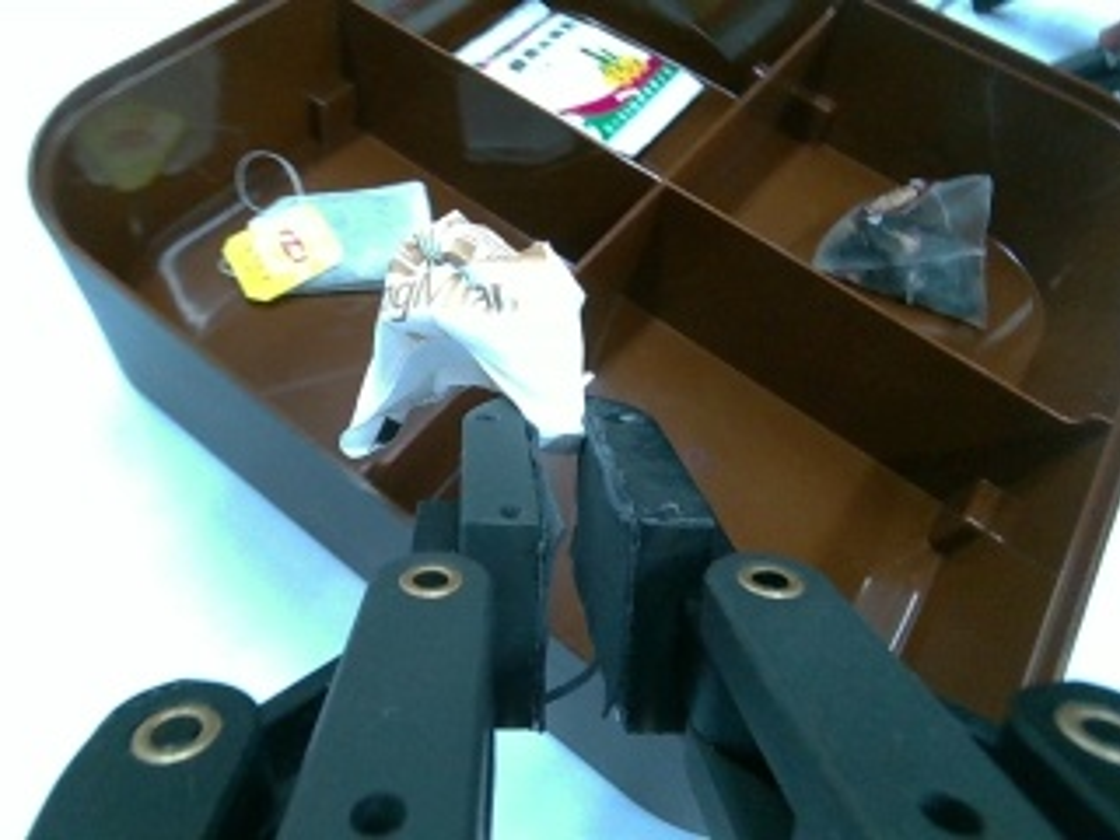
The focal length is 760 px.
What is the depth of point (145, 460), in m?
0.210
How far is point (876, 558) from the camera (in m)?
0.214
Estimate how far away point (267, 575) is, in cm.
19.8
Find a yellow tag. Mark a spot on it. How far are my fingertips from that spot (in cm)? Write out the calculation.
Where the fingertips would meet: at (551, 470), depth ≈ 11.4 cm
Yellow tag: at (281, 250), depth ≈ 23.7 cm
Forward = object depth - fingertip depth = 23.7 - 11.4 = 12.3 cm
Right of the fingertips ≈ -7.4 cm
Down from the fingertips ≈ -6.1 cm
Distance = √(forward² + right² + down²) = √(12.3² + (-7.4)² + (-6.1)²) = 15.6 cm
